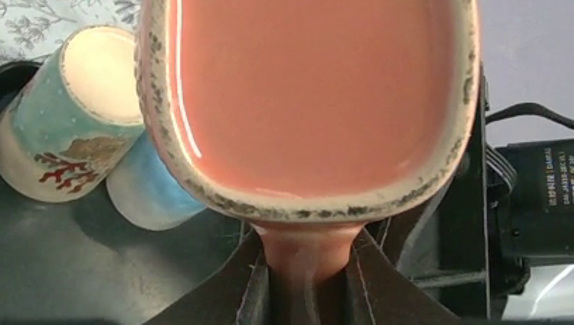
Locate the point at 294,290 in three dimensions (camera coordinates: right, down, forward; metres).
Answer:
(0.002, 0.024, 0.114)

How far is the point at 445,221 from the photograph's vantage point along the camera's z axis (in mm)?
208

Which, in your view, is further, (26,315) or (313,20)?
(26,315)

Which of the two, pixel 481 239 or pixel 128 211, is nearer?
pixel 481 239

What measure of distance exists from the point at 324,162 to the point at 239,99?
0.016 m

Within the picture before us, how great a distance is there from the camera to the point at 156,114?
0.296 feet

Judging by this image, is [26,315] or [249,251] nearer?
[249,251]

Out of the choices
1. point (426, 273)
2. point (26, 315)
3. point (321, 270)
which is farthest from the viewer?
point (26, 315)

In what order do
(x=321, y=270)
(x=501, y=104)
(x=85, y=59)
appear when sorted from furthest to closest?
(x=501, y=104), (x=85, y=59), (x=321, y=270)

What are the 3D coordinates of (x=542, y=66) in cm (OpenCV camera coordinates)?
(30.8, -11.5, 70.7)

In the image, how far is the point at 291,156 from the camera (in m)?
0.091

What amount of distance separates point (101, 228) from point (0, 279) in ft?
0.280

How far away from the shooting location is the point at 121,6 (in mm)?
597

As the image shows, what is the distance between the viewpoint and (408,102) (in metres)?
0.090

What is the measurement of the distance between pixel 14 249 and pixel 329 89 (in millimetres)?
432

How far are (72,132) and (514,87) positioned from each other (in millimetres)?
548

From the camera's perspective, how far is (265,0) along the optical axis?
0.288ft

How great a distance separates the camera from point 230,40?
0.089 metres

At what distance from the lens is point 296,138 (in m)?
0.091

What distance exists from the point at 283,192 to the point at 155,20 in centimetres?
3.1

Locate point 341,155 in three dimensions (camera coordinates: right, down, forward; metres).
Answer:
(0.008, -0.001, 0.091)

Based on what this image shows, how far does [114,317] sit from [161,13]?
1.443 feet

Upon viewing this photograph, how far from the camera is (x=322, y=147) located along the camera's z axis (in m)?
0.091
